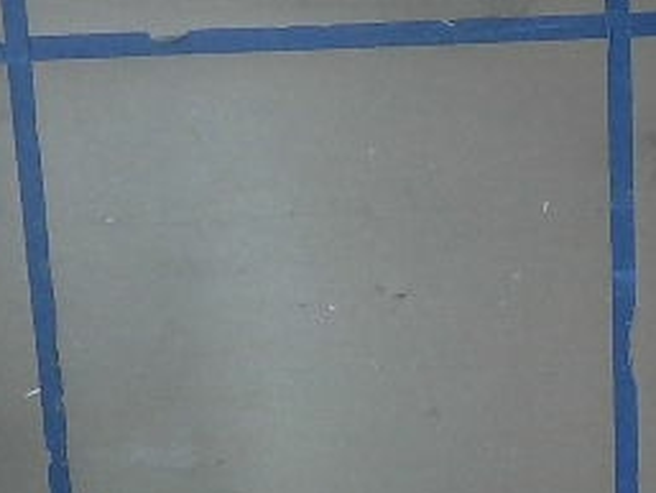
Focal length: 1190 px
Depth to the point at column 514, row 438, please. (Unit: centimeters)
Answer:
About 50.6 centimeters
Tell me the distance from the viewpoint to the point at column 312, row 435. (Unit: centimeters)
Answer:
About 52.2 centimeters
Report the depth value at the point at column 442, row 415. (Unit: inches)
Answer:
About 20.0 inches
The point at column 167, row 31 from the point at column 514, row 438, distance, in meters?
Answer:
About 0.222 meters
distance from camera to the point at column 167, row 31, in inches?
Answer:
About 19.3 inches
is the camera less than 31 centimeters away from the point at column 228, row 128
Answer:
No
